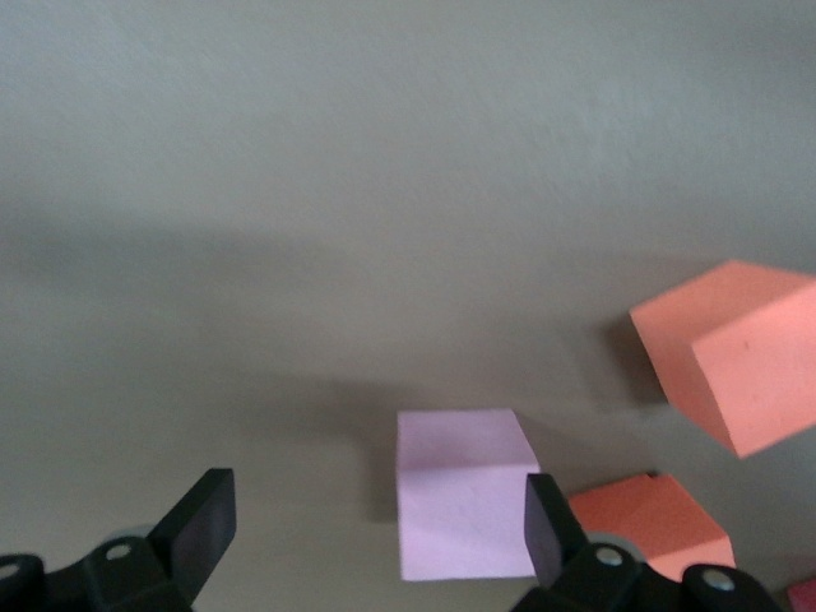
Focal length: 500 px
In this image, how far are the gripper's fingertips from the pink block seen at (729, 337)? Answer in inches. No need to be exact. Tell me briefly.
From the end effector fingertips to the pink block seen at (729, 337) it is 6 in.
